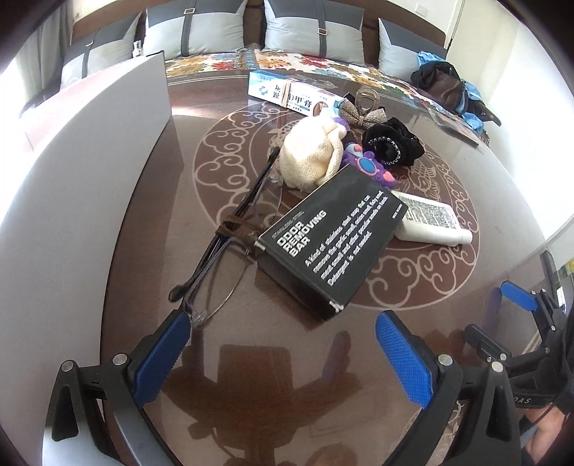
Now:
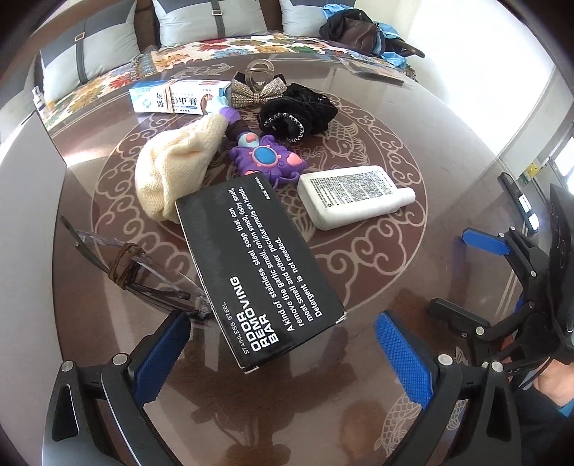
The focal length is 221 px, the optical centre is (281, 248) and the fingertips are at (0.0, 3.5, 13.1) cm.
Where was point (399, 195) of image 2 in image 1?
[460, 233]
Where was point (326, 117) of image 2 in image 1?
[415, 154]
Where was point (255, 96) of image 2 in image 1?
[360, 118]
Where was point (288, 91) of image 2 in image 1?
[389, 123]
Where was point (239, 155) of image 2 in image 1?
[347, 158]
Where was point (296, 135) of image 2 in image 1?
[392, 159]
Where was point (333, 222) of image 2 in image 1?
[409, 233]
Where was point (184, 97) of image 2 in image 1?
[301, 97]
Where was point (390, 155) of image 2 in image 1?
[457, 202]
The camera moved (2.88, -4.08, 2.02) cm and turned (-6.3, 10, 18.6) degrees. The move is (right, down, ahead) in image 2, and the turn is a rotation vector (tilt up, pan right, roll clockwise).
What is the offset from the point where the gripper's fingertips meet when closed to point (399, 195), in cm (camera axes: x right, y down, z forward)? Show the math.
In image 1: (460, 233)
Lens distortion: too large to triangulate
Estimated depth ≈ 16.7 cm
Right of the camera ≈ 10.2 cm
Down from the camera ≈ -4.5 cm
From the fingertips = (right, down, depth) − fingertips = (10.2, -4.5, 16.7) − (0.0, 3.5, 13.1) = (10.2, -8.0, 3.6) cm
If I closed now, would that point be between the fingertips? no
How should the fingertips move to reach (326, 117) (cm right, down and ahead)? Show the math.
In image 1: (415, 154)
Lens distortion: too large to triangulate
Estimated depth ≈ 19.9 cm
Right of the camera ≈ 4.8 cm
Down from the camera ≈ -13.7 cm
From the fingertips = (right, down, depth) − fingertips = (4.8, -13.7, 19.9) − (0.0, 3.5, 13.1) = (4.8, -17.2, 6.8) cm
If I closed now, would that point be between the fingertips? no
